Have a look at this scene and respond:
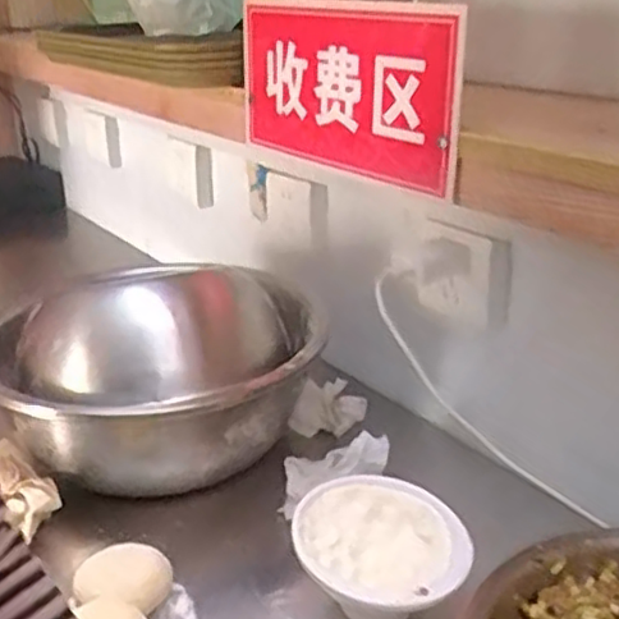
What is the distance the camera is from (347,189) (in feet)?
2.634

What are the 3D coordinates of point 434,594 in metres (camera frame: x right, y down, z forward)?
(0.077, 0.177, 0.501)

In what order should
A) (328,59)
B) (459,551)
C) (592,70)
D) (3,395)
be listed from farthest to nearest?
1. (592,70)
2. (328,59)
3. (3,395)
4. (459,551)

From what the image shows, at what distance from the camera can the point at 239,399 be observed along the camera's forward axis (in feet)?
2.150

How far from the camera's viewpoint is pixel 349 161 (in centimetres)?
72.1

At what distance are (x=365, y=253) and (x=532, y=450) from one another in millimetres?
264

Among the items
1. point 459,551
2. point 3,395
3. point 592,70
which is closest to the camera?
point 459,551

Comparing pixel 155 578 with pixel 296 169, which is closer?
pixel 155 578

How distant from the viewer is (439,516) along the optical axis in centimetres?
58.8

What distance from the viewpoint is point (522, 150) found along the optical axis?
1.880 feet

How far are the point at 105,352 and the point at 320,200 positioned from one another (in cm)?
29.5

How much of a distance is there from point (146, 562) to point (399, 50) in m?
0.435

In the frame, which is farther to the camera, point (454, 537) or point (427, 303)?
point (427, 303)

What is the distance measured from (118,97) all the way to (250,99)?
1.002 ft

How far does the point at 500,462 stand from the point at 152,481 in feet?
1.068

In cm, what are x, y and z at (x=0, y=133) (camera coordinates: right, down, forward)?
(-64.1, -36.5, 164.5)

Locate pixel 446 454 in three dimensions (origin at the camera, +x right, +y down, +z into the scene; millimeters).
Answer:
(137, 145, 807)

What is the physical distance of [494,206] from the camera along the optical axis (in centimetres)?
61.3

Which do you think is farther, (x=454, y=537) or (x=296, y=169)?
(x=296, y=169)

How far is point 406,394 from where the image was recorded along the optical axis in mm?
865

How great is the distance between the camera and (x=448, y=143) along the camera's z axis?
0.616 m

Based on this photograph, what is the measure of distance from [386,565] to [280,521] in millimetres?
121

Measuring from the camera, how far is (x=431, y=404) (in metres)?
0.835
